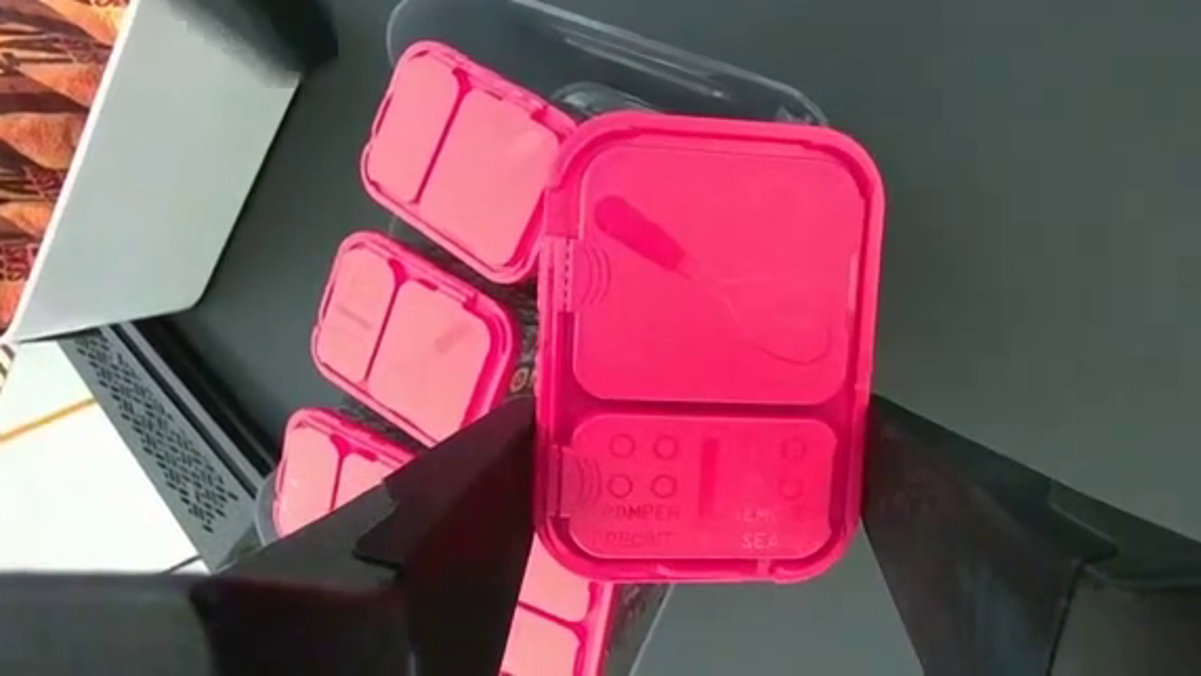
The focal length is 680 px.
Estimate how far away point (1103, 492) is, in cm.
20.5
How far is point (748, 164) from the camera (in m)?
0.09
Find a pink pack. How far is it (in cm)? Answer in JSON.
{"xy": [414, 336], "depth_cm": 18.8}
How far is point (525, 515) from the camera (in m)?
0.08
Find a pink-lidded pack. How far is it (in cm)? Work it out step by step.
Pixel: (712, 236)
Endpoints: (686, 579), (721, 121)
Apparent size = √((721 − 686)² + (579 − 121)²) = 459 px
Physical size ≈ 6.4 cm
Depth = focal length × physical size ÷ apparent size = 680 × 6.4 ÷ 459 = 9.5 cm
